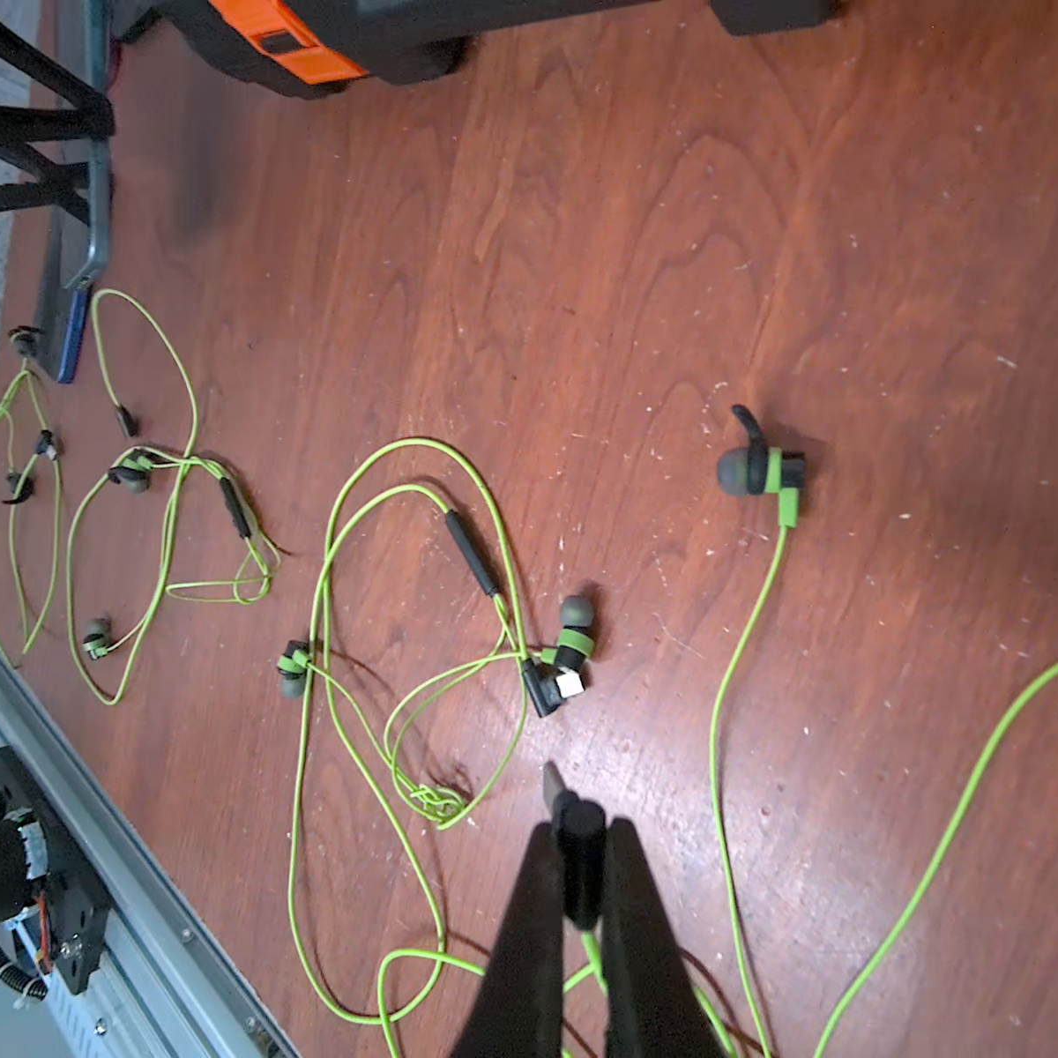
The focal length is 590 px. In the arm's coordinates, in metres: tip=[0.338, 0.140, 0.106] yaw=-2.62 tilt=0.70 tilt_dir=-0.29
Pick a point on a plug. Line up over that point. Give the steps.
Plug: pixel (579, 844)
Spot straight below the gripper: (750, 708)
Gap right in the picture ~ 0.004 m
Gap up in the picture ~ 0.008 m, after correcting for the viewing angle (in raw pixels, the point is below the landing spot)
Picture right, in the arm's axes = (cos(yaw), sin(yaw)) = (cos(-2.62), sin(-2.62)) = (-0.867, -0.498)
Picture up, in the arm's axes = (-sin(yaw), cos(yaw)) = (0.498, -0.867)
Move = gap right * picture right + gap up * picture up = 0.004 * (-0.867, -0.498) + 0.008 * (0.498, -0.867) = (0.001, -0.009) m
Goal = tip + move = (0.338, 0.140) + (0.001, -0.009) = (0.339, 0.131) m
Length of the move = sqrt(0.001**2 + (-0.009)**2) = 0.009 m
Already lined up (within 0.02 m)? 0.009 < 0.02, so yes
